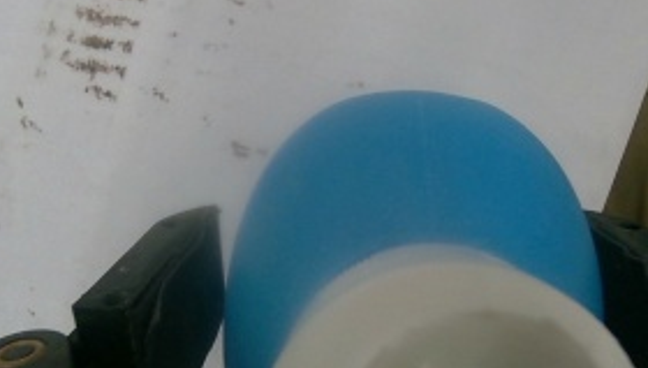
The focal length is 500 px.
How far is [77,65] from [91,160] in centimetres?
4.3

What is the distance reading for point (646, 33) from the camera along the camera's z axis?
8.56 inches

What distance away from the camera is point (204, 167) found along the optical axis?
9.05 inches

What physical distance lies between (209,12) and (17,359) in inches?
7.51

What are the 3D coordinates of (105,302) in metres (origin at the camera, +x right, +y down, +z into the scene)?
(-0.030, 0.016, 0.070)

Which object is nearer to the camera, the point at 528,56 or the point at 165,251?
the point at 165,251

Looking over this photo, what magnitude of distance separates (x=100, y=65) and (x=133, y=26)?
23 millimetres

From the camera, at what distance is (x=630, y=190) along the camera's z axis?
0.353 metres

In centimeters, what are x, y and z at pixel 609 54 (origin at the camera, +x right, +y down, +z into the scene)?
(12.6, -5.7, 21.8)

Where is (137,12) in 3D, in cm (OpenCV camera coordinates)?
(-8.3, -7.6, 23.0)

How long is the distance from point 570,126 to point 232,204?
6.12 inches

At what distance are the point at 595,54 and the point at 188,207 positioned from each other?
0.194m

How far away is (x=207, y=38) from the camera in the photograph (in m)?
0.228

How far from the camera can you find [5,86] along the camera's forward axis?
23.5 centimetres

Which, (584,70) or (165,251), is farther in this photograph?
(584,70)

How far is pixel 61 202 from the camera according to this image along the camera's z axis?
234mm

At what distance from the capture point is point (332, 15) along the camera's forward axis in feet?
0.737

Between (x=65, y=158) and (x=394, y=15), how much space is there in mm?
162

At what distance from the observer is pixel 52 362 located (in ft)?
0.210

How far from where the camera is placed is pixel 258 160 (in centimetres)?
22.9

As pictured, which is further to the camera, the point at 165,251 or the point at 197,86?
the point at 197,86
